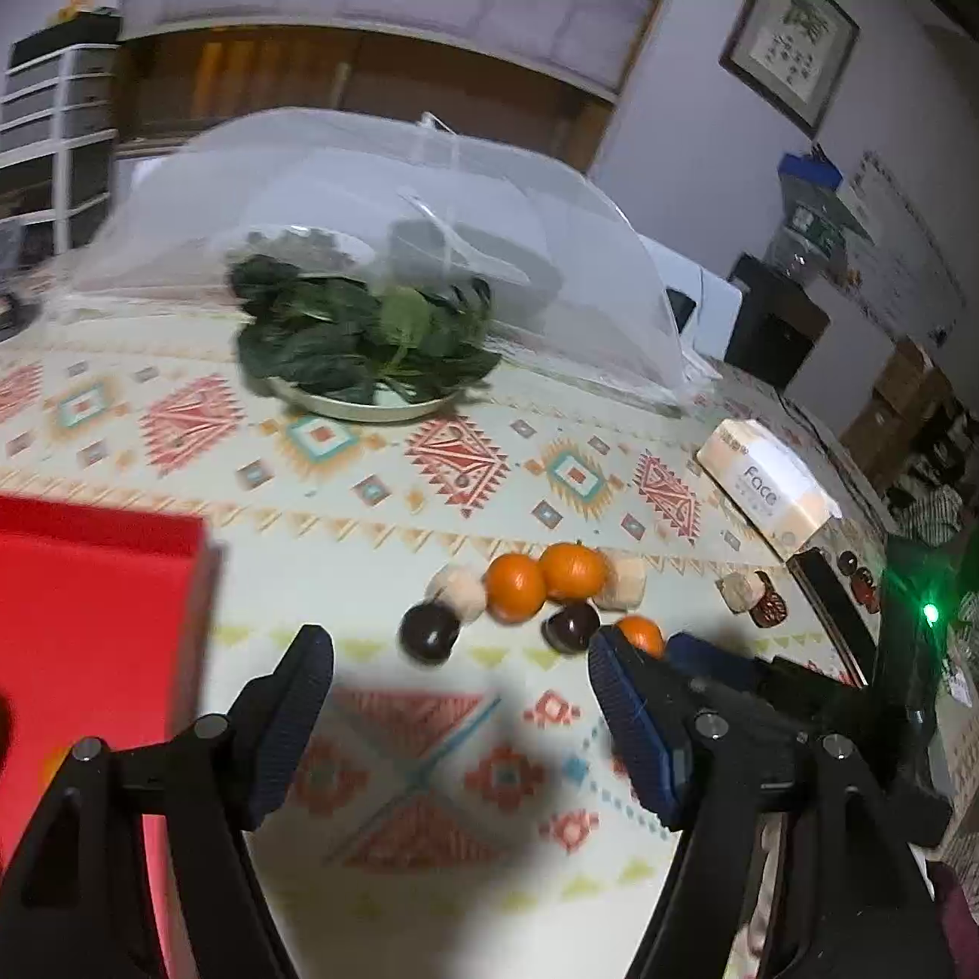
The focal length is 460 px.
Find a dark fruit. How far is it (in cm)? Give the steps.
Position in the image: (429, 626)
Edge pixels: (416, 659), (440, 604)
Apparent size = √((440 − 416)² + (659 − 604)²) = 60 px
Actual size ≈ 2.7 cm
Depth = focal length × actual size ÷ apparent size = 460 × 2.7 ÷ 60 = 20.7 cm
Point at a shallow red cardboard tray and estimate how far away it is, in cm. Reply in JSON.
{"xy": [74, 613], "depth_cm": 15.7}
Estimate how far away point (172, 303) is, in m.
0.344
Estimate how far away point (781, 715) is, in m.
0.129
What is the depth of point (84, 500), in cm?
19.8
